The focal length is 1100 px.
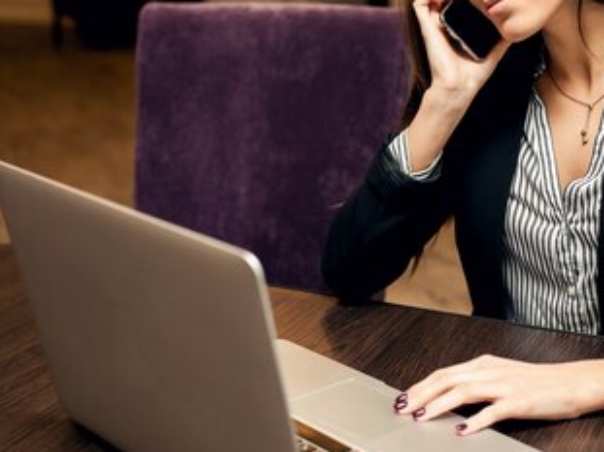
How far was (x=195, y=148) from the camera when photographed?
1.65 metres

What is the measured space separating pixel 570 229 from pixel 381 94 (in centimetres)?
37

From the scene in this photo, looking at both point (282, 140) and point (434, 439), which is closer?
point (434, 439)

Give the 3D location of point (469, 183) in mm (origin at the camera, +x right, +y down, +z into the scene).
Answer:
(203, -52, 1329)

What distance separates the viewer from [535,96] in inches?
52.9

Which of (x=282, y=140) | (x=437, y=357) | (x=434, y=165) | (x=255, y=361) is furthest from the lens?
(x=282, y=140)

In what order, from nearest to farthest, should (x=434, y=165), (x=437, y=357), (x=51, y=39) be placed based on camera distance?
1. (x=437, y=357)
2. (x=434, y=165)
3. (x=51, y=39)

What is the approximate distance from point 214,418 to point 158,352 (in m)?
0.06

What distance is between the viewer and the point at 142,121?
5.45ft

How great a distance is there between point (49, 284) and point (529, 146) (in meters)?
0.69

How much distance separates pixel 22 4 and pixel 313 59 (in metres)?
8.84

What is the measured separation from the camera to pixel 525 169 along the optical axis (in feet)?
4.33

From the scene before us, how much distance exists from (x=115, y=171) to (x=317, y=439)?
4026mm

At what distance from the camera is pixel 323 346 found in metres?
1.06

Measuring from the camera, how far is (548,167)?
51.3 inches

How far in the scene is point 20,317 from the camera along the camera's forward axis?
3.75ft

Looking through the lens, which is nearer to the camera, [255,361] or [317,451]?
[255,361]

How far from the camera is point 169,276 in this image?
658 millimetres

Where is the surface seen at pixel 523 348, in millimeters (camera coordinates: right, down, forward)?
(207, 114, 1026)

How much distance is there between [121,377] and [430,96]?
591 millimetres

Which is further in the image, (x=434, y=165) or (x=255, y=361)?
(x=434, y=165)

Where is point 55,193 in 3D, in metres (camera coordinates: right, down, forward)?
(-0.17, -0.02, 0.75)

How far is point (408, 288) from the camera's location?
338 cm
